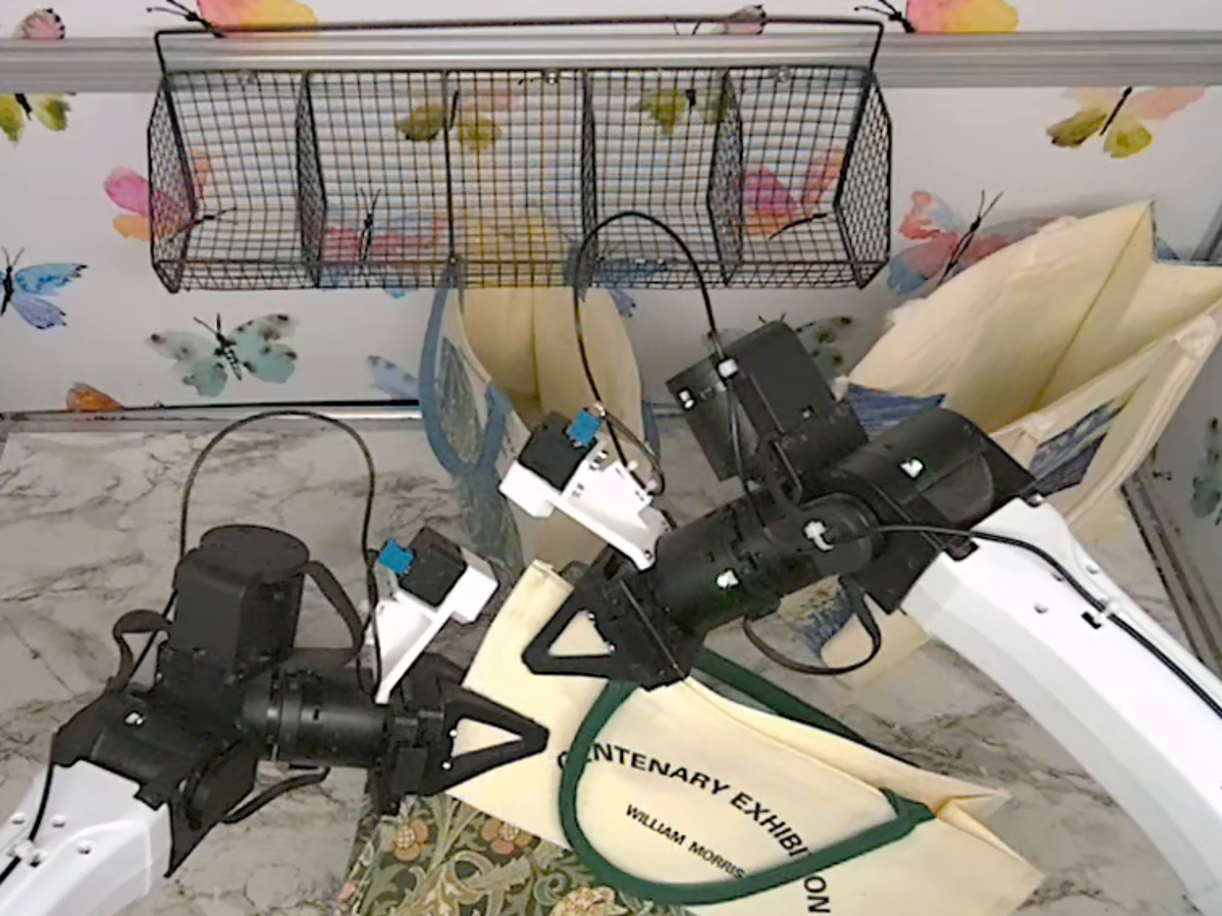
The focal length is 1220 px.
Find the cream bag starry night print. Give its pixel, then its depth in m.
(1085, 314), 1.072 m
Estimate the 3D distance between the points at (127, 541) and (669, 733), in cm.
64.7
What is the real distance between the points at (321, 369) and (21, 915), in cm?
82.6
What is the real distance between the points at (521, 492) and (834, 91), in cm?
50.7
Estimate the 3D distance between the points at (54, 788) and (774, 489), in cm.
37.0
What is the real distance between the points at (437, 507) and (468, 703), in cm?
51.5
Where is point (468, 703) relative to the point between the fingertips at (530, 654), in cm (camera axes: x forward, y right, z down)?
-3.4, -3.5, 2.4
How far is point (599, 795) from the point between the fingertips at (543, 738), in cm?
5.4
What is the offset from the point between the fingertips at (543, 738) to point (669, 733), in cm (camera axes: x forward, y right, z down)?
-2.7, 7.0, -0.7
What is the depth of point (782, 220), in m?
1.134
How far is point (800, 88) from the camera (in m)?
0.950
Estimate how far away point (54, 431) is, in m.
1.258
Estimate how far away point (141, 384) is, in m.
1.254
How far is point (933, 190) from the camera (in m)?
1.086
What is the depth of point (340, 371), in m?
1.251
